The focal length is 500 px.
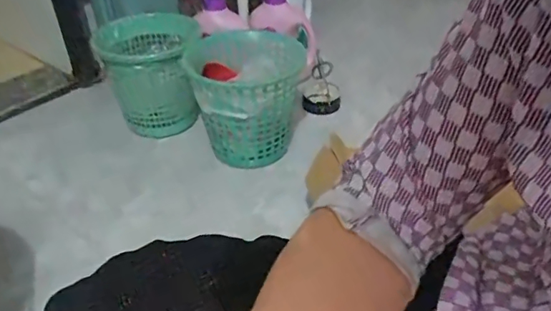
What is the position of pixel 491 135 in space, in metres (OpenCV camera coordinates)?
(0.115, -0.011, 0.265)

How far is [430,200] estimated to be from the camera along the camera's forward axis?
0.981 feet

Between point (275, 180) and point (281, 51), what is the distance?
297mm

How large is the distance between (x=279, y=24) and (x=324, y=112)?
0.249m

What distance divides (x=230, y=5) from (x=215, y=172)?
18.94 inches

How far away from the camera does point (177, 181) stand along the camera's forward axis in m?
1.068

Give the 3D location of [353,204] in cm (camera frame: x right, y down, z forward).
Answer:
(4.9, 3.1, 31.5)

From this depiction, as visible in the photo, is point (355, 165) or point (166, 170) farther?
point (166, 170)

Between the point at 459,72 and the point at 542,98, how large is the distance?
46 millimetres

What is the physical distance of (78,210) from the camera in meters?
1.001

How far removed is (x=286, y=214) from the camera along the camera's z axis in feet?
3.468

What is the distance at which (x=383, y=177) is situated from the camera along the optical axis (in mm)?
311

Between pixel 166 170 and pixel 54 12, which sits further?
pixel 54 12

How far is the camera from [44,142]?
1.258 metres

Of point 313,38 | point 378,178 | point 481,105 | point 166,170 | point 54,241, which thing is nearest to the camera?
point 481,105

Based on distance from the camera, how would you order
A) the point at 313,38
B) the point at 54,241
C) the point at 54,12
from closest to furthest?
the point at 54,241 → the point at 54,12 → the point at 313,38

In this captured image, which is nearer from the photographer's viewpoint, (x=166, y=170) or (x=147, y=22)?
(x=166, y=170)

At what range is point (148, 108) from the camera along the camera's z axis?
1.116 metres

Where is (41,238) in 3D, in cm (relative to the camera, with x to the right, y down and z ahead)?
(-45.2, 15.9, 95.6)

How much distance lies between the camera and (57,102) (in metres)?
1.363

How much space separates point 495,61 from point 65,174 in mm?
1156

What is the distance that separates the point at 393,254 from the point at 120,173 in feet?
2.907

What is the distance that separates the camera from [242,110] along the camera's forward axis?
984mm
